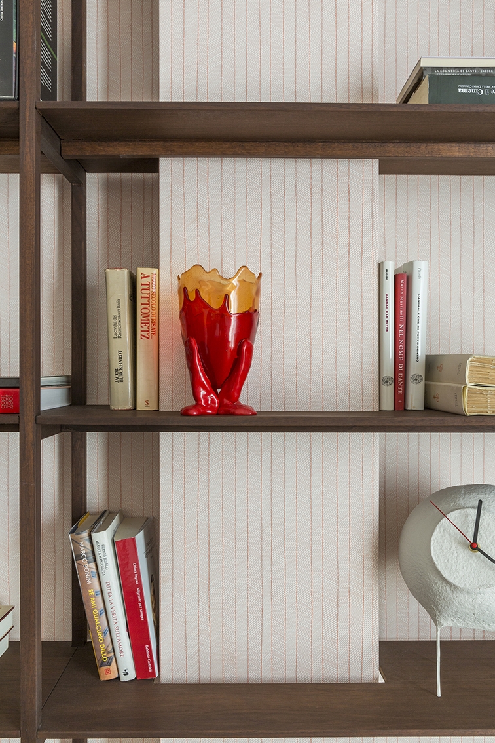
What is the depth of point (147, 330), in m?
0.965
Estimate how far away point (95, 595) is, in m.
0.963
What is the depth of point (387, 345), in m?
0.998
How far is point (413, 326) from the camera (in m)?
0.982
